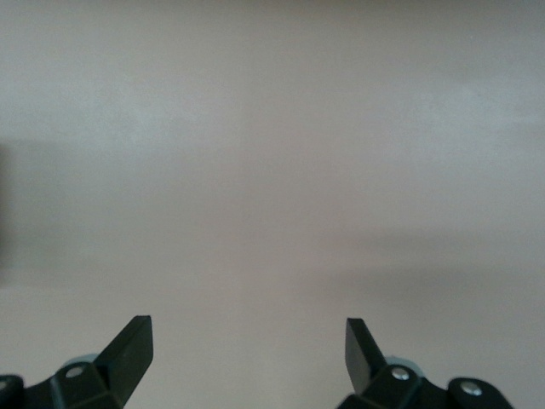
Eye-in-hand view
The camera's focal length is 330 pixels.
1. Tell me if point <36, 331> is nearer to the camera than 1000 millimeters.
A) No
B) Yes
B
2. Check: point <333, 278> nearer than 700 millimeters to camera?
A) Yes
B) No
A
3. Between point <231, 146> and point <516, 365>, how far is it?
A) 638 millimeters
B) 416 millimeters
A
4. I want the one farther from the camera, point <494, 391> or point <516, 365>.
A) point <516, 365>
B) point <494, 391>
A
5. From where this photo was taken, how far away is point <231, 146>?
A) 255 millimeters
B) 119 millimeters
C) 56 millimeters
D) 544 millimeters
D
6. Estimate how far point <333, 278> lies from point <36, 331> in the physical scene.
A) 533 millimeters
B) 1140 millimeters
A
